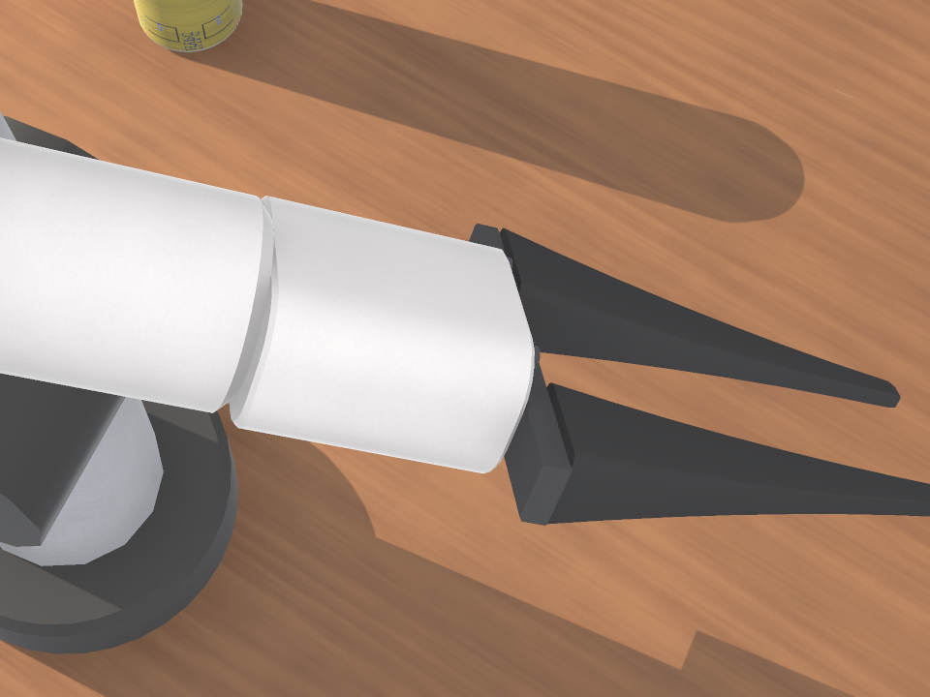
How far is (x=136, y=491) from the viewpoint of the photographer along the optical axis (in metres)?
0.72

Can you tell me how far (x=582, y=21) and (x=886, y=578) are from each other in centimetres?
32.1

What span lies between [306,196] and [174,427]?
149mm

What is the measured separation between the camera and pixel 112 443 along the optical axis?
67.3 cm

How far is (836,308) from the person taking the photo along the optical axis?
83.4 centimetres

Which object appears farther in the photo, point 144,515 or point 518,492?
point 144,515

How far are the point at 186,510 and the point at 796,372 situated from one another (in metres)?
0.40

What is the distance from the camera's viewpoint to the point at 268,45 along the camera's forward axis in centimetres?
89.4

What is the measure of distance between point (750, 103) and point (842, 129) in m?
0.05

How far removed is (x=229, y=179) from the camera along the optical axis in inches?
33.88

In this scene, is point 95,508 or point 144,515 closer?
point 95,508

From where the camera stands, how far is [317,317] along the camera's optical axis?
1.100ft

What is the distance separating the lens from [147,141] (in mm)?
869

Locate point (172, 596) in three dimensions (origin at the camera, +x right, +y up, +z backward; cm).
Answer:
(-12.3, -10.5, -74.5)

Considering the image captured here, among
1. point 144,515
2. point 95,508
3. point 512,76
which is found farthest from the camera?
point 512,76

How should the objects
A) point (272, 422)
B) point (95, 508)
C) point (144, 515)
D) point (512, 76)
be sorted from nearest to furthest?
1. point (272, 422)
2. point (95, 508)
3. point (144, 515)
4. point (512, 76)

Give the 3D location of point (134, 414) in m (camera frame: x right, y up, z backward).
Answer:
(-0.129, -0.026, -0.692)

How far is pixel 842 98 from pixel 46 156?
616 mm

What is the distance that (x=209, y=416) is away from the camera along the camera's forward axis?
0.77m

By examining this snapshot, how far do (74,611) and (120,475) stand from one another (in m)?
0.07

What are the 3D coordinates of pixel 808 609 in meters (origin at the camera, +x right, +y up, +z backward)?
(0.150, -0.114, -0.771)

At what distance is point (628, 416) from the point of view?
0.36m
